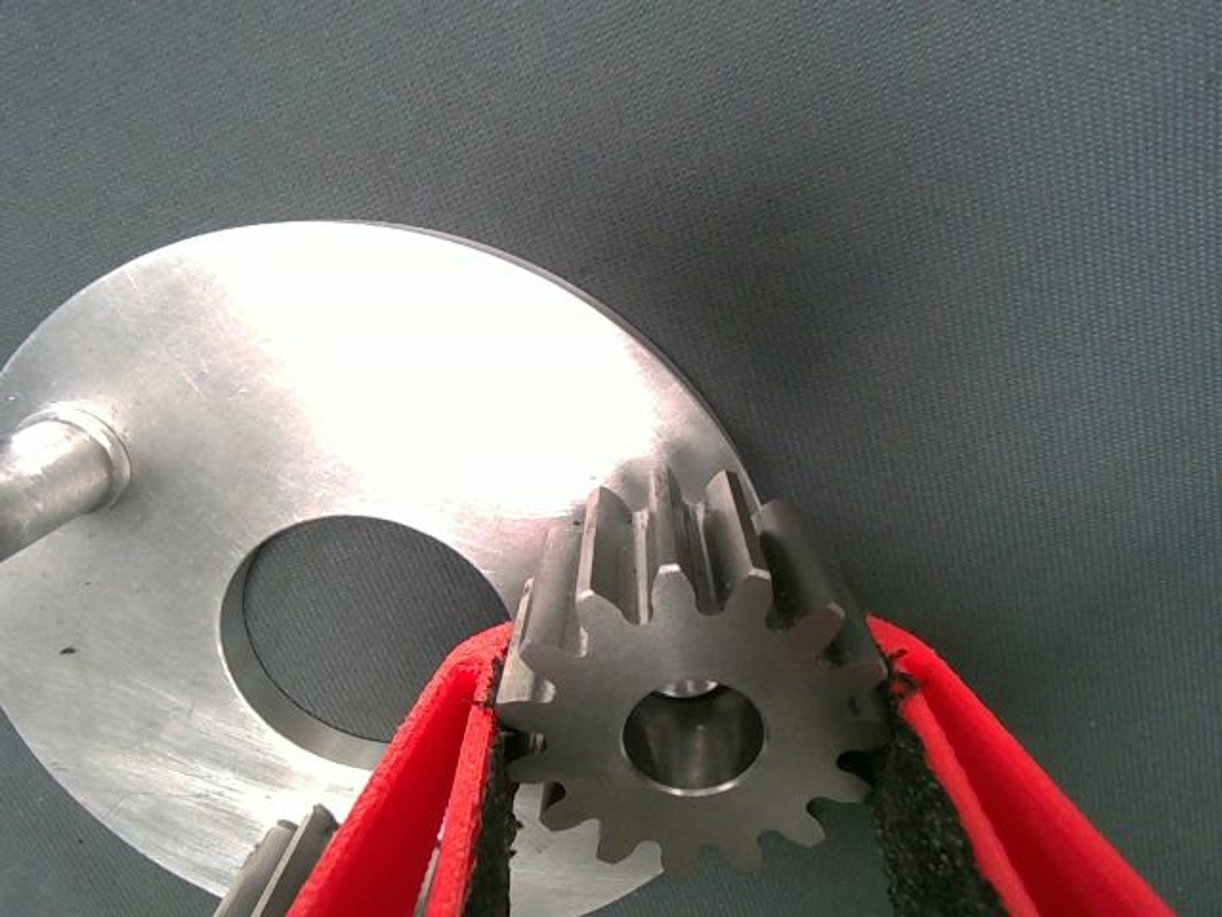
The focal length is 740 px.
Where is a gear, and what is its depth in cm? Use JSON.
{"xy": [690, 677], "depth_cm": 7.3}
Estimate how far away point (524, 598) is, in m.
0.085
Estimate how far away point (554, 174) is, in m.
0.097
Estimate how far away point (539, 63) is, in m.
0.093
